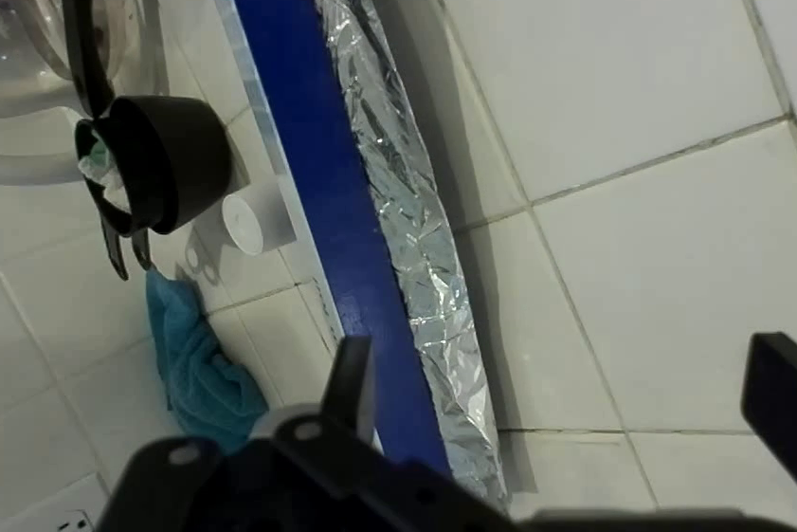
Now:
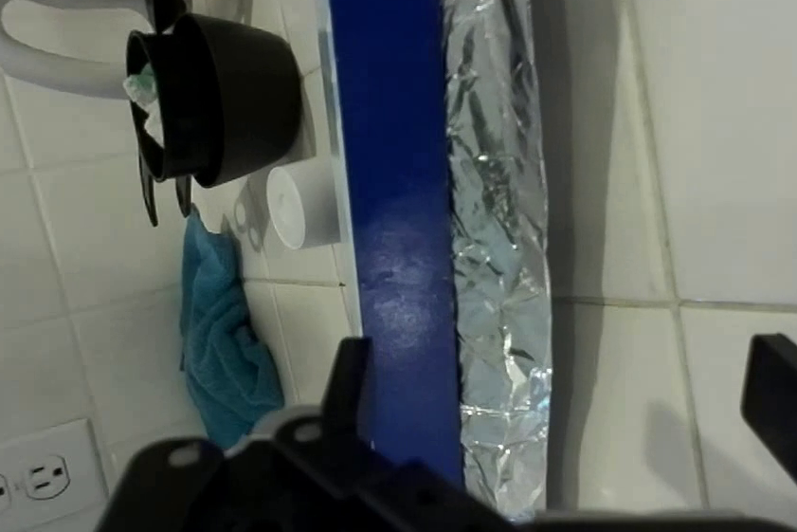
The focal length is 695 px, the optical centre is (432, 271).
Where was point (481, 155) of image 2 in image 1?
[378, 139]
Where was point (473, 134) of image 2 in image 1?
[369, 126]
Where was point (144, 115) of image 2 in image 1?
[100, 187]
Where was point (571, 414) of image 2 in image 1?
[489, 313]
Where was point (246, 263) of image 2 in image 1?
[207, 298]
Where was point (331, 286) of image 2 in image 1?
[288, 289]
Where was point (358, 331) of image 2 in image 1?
[324, 283]
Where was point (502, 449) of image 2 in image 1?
[446, 344]
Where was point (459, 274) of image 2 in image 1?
[384, 226]
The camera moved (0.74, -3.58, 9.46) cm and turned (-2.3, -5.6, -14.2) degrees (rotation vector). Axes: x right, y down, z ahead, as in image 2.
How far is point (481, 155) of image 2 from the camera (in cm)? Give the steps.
In image 1: (378, 139)
Lens distortion: small
Corrected for the turn = (378, 139) rotated by (2.3, 5.6, 14.2) degrees = (483, 109)
Shift in y = 109 − 155 = -46 px
Pixels from centre = 109 − 271 = -162 px
Depth = (focal length × move down − pixels from centre × move ahead) ÷ shift = (695 × (-3.58) − (-162) × 9.46) ÷ (-46) = (-2488.1 − (-1532.52)) ÷ (-46) = -955.58 ÷ (-46) = 20.8 cm
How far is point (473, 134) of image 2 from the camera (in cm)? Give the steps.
In image 1: (369, 126)
Lens distortion: small
Corrected for the turn = (369, 126) rotated by (2.3, 5.6, 14.2) degrees = (477, 94)
Shift in y = 94 − 134 = -40 px
Pixels from centre = 94 − 271 = -177 px
Depth = (focal length × move down − pixels from centre × move ahead) ÷ shift = (695 × (-3.58) − (-177) × 9.46) ÷ (-40) = (-2488.1 − (-1674.42)) ÷ (-40) = -813.68 ÷ (-40) = 20.3 cm
